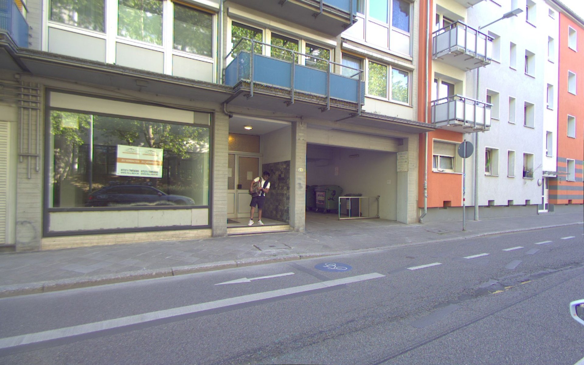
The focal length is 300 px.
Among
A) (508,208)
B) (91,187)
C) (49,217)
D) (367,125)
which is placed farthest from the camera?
(91,187)

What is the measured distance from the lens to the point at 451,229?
10.7 meters

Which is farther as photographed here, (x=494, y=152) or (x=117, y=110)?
(x=494, y=152)

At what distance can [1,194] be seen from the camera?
6089mm

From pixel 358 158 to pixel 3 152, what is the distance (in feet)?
41.1

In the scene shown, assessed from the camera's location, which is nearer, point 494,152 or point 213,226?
point 213,226

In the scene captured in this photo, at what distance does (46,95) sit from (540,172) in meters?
23.1

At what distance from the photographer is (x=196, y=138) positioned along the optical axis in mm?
9256

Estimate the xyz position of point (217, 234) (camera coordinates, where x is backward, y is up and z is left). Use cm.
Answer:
(-820, -132, 209)

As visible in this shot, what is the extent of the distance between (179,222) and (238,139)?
169 inches

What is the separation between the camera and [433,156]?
1338 cm

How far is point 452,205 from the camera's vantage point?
13.7 metres

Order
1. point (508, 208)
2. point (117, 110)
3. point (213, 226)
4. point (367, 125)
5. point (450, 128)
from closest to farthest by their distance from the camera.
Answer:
point (117, 110)
point (213, 226)
point (367, 125)
point (450, 128)
point (508, 208)

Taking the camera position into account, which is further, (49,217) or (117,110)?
(117,110)

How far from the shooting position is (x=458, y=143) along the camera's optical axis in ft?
36.6

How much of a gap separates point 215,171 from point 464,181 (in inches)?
454

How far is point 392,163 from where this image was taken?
12932 mm

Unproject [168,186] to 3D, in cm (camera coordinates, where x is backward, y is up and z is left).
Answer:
(-1536, -11, 643)

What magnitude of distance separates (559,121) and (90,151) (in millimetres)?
28503

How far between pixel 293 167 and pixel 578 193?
22.7 meters

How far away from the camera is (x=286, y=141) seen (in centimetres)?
981

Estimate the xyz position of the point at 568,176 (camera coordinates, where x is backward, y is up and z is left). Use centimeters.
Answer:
(-2011, 51, -1844)

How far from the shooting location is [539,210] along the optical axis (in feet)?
59.3
